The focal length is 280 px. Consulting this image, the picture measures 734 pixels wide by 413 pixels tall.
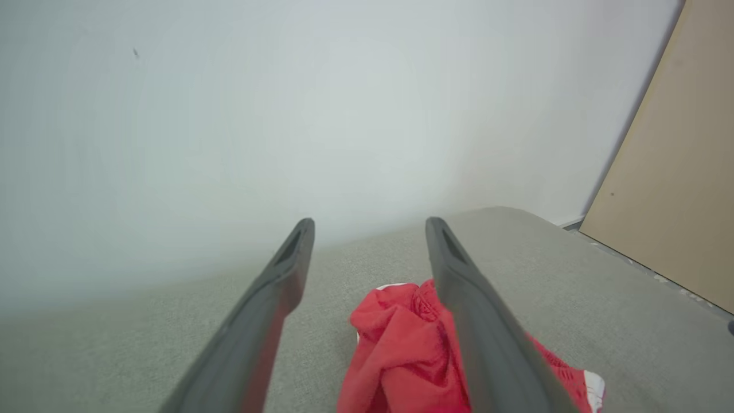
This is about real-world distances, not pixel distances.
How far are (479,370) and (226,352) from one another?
58mm

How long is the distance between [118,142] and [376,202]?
0.45 m

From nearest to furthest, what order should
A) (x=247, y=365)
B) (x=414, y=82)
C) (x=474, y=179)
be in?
(x=247, y=365) < (x=414, y=82) < (x=474, y=179)

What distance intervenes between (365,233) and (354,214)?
64mm

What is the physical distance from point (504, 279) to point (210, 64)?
51.1cm

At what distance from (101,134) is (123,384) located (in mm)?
318

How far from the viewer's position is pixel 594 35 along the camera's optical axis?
0.72 meters

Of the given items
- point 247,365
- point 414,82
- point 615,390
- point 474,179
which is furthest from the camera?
point 474,179

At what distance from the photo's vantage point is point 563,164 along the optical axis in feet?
3.09

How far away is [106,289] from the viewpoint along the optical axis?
1.397 ft

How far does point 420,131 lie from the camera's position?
0.60m

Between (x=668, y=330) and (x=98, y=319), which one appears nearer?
(x=98, y=319)

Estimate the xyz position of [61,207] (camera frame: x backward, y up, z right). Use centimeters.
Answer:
(-35.7, 1.6, -41.9)

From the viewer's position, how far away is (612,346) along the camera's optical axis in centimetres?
31.7

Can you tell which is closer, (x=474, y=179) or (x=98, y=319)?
(x=98, y=319)

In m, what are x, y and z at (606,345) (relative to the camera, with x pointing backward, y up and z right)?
(-0.317, -0.148, 0.279)

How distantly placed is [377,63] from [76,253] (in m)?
0.56

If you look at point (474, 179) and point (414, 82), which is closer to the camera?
point (414, 82)

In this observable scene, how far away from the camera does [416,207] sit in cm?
69.2

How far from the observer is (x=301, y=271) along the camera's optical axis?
0.09 m

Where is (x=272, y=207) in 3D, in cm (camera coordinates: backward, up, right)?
(-50.9, 2.1, -17.6)

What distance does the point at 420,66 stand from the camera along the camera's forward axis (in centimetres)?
53.5

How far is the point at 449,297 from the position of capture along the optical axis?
0.09m
